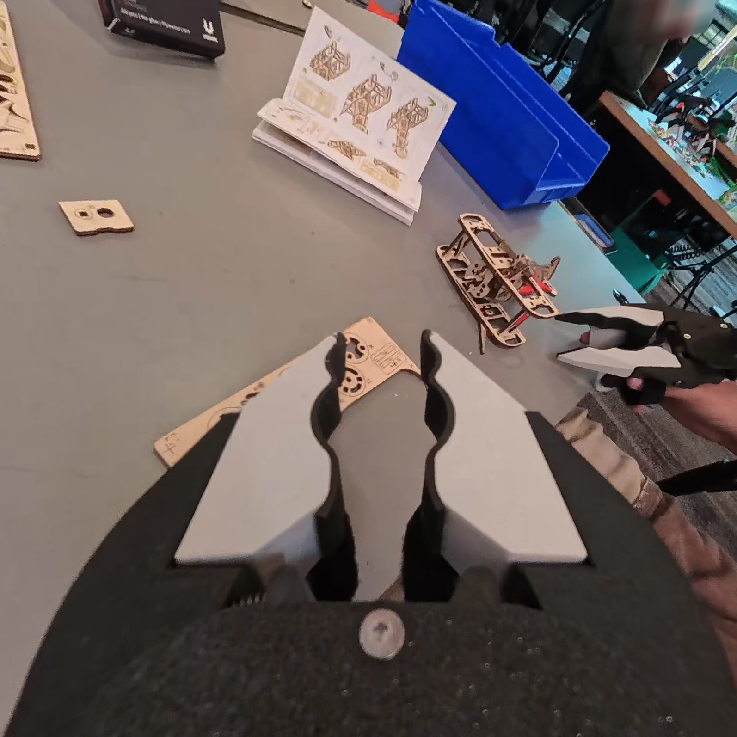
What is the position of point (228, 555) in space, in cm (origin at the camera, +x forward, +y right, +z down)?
(6.4, -2.4, 3.2)

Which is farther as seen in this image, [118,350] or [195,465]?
[118,350]

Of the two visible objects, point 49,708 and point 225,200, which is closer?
point 49,708

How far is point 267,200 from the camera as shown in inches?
12.14

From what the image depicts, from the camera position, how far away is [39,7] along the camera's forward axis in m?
0.309

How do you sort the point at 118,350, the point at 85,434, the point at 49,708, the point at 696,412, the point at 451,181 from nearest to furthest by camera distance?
the point at 49,708
the point at 85,434
the point at 118,350
the point at 696,412
the point at 451,181

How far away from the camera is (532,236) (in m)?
0.511

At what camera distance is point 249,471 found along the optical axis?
0.079 meters

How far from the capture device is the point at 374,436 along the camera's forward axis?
236mm

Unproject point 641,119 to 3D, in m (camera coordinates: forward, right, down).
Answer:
(1.457, 1.099, -0.995)

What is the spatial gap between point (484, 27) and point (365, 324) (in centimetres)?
61.2

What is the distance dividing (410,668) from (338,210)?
349 mm

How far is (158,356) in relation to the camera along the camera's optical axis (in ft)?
0.675

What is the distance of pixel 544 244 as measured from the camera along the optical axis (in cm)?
51.4

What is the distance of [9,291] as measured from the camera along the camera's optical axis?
19.1cm

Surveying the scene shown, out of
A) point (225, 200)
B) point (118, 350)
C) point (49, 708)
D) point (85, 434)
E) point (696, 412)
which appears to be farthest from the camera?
point (696, 412)

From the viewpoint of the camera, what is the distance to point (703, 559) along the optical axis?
31.3cm

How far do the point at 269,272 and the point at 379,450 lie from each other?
0.481 feet

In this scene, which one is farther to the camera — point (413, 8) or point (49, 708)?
point (413, 8)

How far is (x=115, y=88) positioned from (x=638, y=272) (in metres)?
2.435

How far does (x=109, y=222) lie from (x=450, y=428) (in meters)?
0.245

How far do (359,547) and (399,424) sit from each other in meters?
0.082

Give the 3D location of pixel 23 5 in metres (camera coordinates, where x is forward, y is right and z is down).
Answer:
(0.303, -0.261, -0.275)
